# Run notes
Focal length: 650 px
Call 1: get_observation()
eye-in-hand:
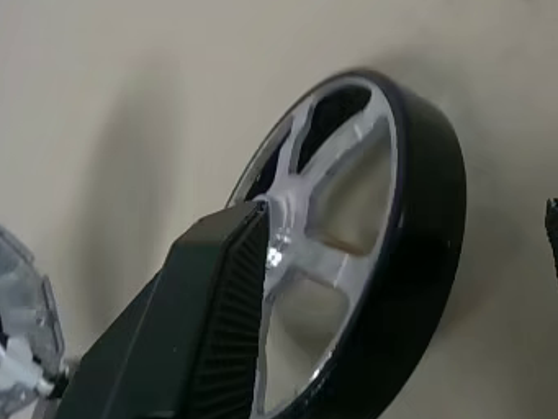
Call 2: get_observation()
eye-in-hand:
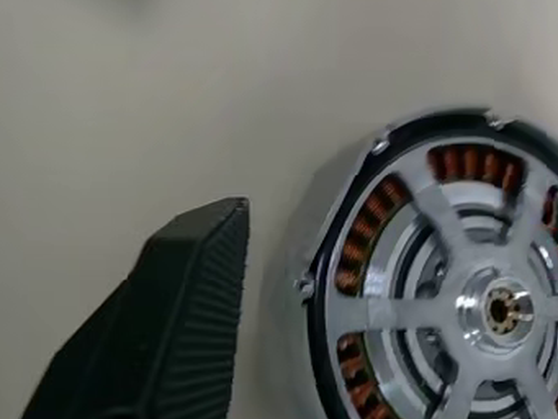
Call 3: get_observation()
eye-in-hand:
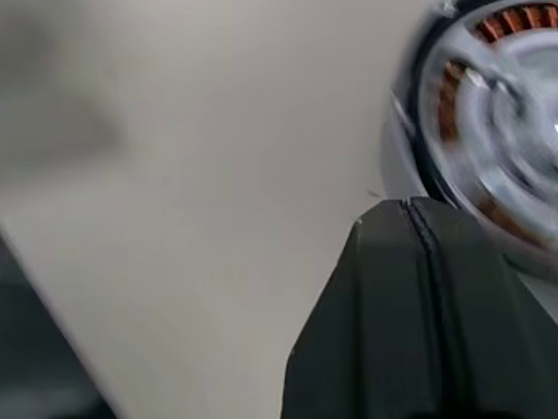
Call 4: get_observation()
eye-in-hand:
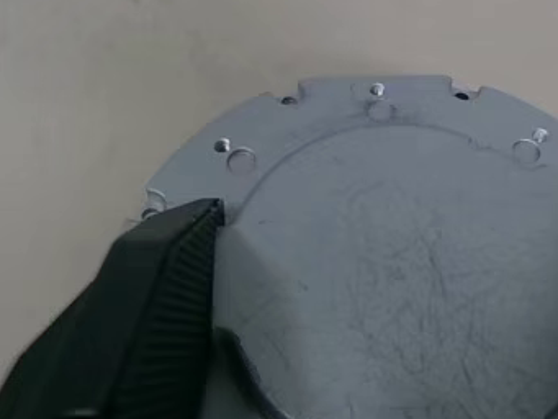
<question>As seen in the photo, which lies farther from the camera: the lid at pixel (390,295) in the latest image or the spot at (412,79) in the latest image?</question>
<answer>spot at (412,79) in the latest image</answer>
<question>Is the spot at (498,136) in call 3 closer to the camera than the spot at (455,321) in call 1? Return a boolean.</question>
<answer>false</answer>
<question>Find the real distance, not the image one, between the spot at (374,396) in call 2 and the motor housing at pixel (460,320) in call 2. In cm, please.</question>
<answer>3</answer>
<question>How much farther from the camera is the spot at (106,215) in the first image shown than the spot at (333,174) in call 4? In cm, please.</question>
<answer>18</answer>
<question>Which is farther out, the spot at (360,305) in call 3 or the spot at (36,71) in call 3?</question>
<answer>spot at (36,71) in call 3</answer>
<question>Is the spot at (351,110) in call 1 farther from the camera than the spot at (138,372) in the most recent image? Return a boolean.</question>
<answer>true</answer>
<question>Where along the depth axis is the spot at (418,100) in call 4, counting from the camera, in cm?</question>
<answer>11</answer>
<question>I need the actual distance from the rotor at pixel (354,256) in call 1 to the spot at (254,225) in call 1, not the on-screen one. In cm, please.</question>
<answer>4</answer>
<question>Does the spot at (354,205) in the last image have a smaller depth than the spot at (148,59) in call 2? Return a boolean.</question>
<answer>true</answer>
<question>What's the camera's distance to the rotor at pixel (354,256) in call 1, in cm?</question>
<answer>13</answer>
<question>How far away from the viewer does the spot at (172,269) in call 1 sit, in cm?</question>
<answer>8</answer>
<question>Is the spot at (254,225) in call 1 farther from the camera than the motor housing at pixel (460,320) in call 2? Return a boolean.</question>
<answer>false</answer>
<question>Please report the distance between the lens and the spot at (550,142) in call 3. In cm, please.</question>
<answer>14</answer>
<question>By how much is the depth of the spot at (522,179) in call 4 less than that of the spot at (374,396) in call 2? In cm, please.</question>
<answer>4</answer>
